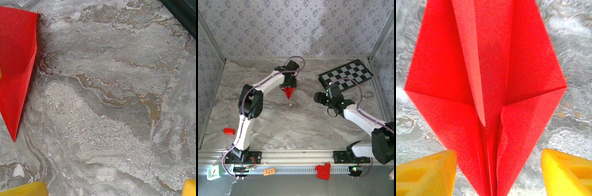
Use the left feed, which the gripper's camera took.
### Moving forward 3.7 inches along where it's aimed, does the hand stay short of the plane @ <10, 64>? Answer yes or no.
yes

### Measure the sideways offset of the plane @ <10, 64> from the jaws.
left 6.0 inches

